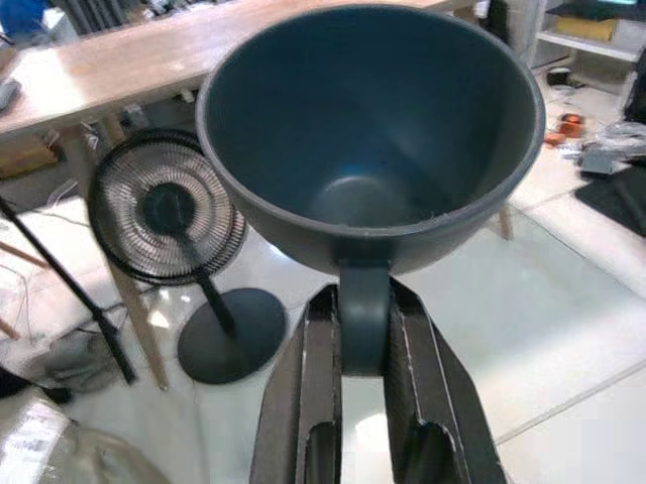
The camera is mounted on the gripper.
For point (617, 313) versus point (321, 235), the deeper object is point (617, 313).
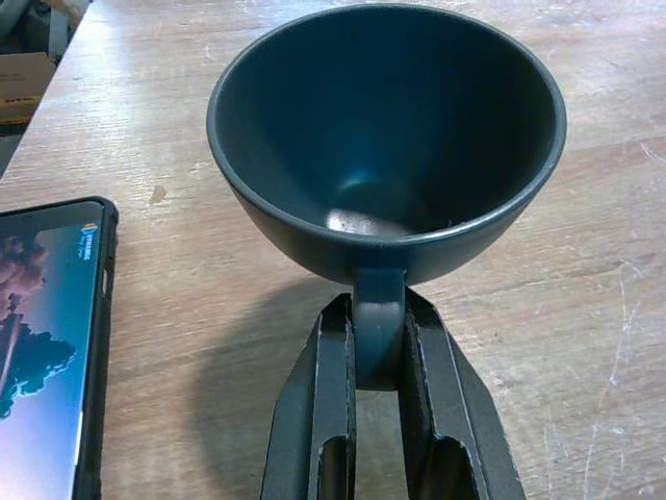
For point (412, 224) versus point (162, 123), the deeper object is point (162, 123).
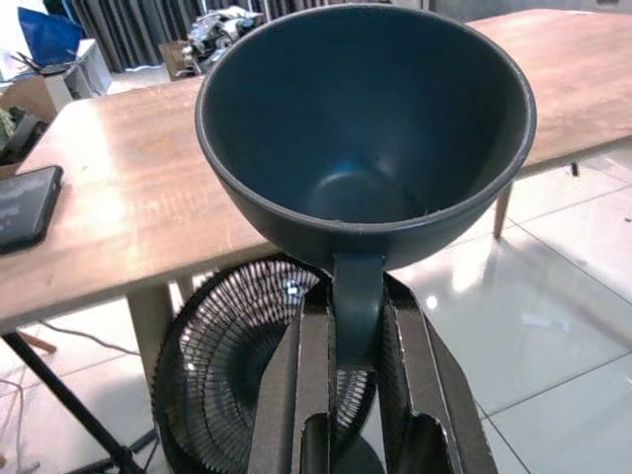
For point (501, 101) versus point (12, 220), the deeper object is point (12, 220).
